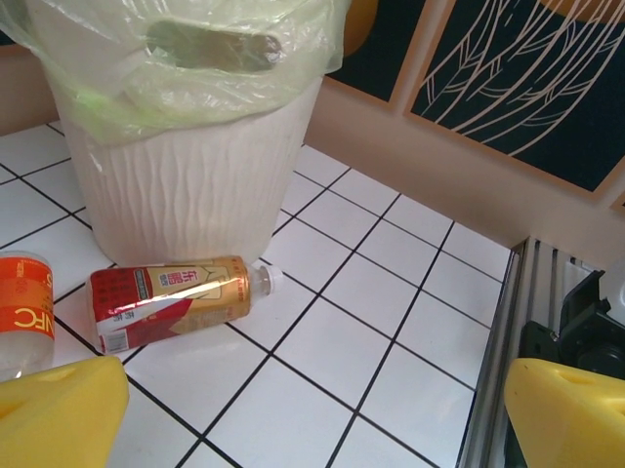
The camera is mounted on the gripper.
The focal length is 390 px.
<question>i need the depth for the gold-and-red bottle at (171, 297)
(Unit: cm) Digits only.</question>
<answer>33.9</answer>
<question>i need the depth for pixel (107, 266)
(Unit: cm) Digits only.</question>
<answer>42.1</answer>
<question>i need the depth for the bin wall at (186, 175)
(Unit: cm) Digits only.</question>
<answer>31.8</answer>
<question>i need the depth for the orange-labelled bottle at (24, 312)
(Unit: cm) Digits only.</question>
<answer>30.6</answer>
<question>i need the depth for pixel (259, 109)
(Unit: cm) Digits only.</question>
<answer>29.6</answer>
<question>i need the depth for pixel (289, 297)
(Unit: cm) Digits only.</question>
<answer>44.8</answer>
